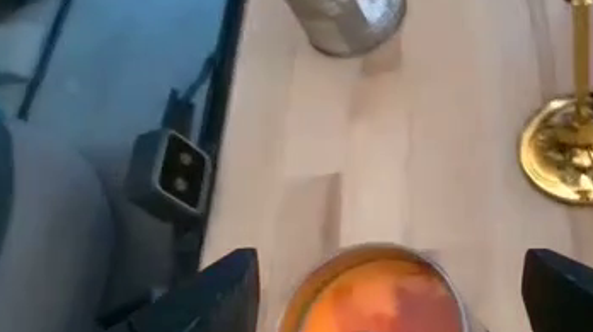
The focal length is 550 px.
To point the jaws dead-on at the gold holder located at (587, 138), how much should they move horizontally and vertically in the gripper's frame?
4.3 inches to the right, 1.0 inches down
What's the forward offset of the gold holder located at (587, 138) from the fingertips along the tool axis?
6.9 inches
